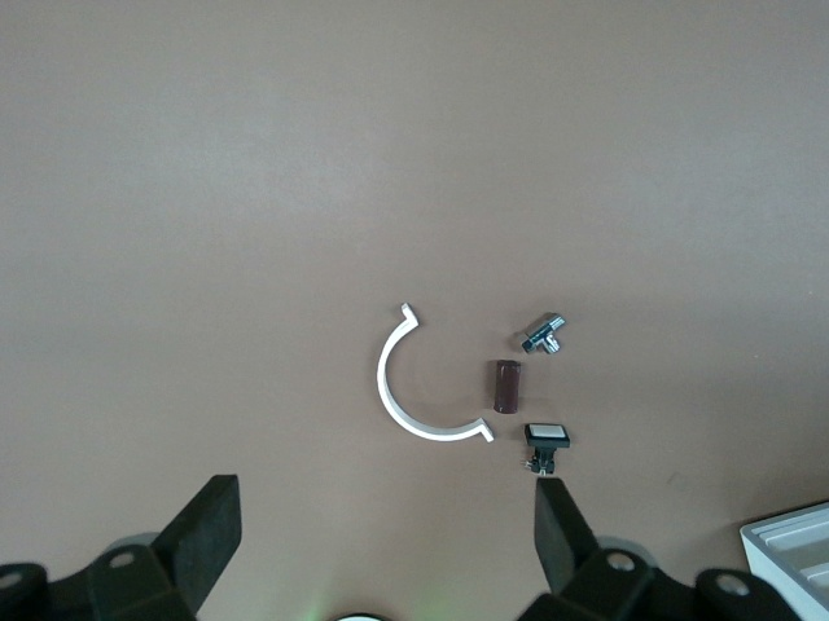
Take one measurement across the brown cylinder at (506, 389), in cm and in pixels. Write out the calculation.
Real span: about 6.5 cm
Edges: (505, 413), (509, 360)
Span in pixels = sqrt((509 - 505)^2 + (413 - 360)^2) = 53 px
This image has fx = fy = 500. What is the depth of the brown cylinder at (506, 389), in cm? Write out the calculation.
Distance from the camera = focal length * real span / span in pixels = 500 * 6.5 / 53 = 61.3 cm
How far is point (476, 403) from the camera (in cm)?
63.5
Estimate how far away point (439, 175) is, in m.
0.587
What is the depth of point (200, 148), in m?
0.590
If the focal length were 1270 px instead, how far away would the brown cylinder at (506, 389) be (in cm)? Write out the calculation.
Distance from the camera = focal length * real span / span in pixels = 1270 * 6.5 / 53 = 155.8 cm
